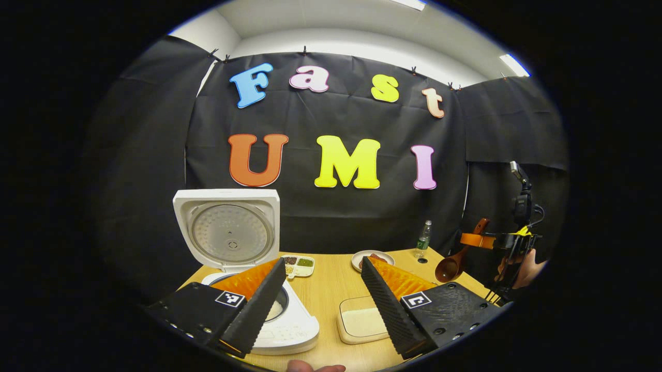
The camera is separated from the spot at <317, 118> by 73.9cm.
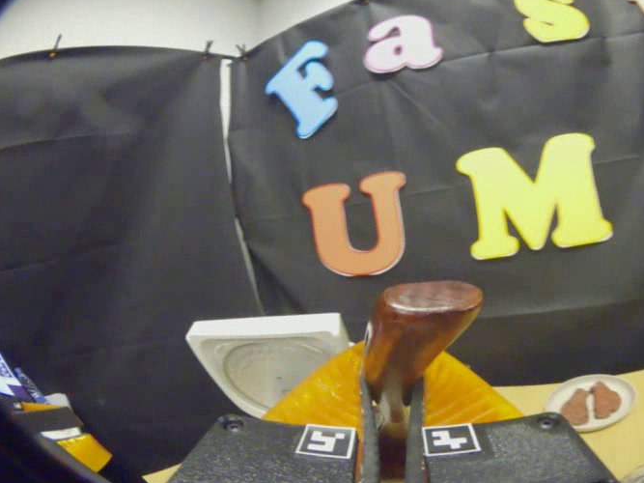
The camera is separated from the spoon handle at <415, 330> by 7.6cm.
